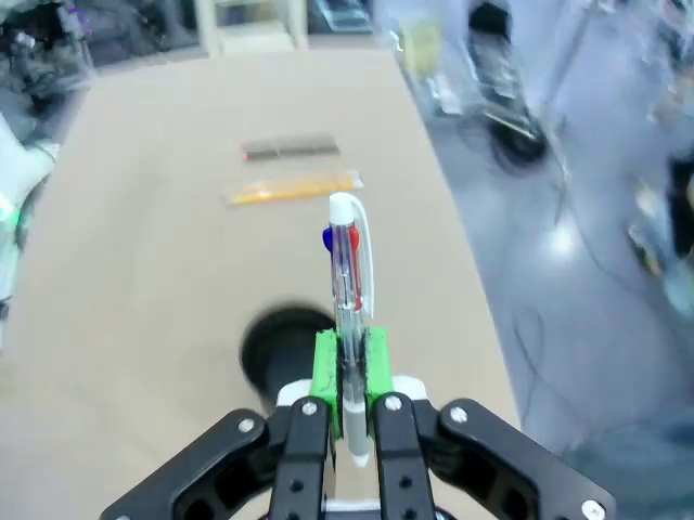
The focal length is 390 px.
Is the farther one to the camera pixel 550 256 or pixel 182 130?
pixel 550 256

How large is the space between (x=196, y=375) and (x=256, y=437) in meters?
0.31

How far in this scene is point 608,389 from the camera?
1.31 meters

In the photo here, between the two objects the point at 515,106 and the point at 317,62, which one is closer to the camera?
the point at 317,62

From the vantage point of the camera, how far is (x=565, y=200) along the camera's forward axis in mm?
1815

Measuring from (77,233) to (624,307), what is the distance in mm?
1998

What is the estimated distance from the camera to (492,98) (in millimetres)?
2087

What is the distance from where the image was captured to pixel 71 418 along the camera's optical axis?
12.45 inches

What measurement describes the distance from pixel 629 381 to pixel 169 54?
3032 mm

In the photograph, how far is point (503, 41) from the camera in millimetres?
2279

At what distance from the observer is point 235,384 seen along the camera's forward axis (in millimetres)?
362

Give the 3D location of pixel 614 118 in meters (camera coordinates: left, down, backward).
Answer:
(-1.989, -1.114, -2.304)

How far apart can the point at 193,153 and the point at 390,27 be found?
79.34 inches

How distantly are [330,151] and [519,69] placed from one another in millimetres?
2314

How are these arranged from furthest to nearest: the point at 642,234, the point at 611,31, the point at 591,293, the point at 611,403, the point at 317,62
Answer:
1. the point at 611,31
2. the point at 642,234
3. the point at 591,293
4. the point at 611,403
5. the point at 317,62

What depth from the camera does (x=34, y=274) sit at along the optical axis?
1.283ft

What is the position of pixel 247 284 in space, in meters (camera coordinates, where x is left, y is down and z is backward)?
(0.108, 0.018, -0.417)

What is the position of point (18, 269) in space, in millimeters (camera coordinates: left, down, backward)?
(437, 2, -391)

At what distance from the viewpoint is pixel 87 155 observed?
1.624 feet

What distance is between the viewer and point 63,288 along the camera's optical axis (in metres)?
0.39

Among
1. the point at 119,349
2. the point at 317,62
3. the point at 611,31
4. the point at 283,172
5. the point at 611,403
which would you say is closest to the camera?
the point at 119,349

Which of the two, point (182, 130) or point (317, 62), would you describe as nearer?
point (182, 130)

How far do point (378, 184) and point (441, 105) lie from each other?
162.0cm
